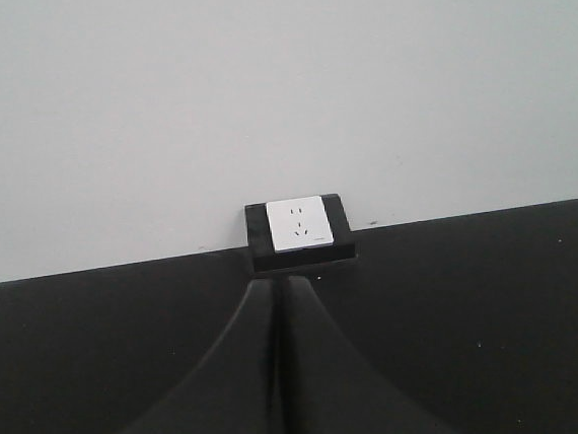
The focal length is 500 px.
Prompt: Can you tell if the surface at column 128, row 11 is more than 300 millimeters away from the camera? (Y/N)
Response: Y

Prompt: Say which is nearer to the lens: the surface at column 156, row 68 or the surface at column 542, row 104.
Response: surface at column 156, row 68

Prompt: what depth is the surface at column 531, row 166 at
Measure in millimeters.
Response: 824

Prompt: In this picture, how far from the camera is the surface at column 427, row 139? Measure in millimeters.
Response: 774

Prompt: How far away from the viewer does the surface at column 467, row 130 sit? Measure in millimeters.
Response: 780

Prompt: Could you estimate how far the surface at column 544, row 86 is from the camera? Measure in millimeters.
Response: 772

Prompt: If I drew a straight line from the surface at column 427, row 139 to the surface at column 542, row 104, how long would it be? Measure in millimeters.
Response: 188

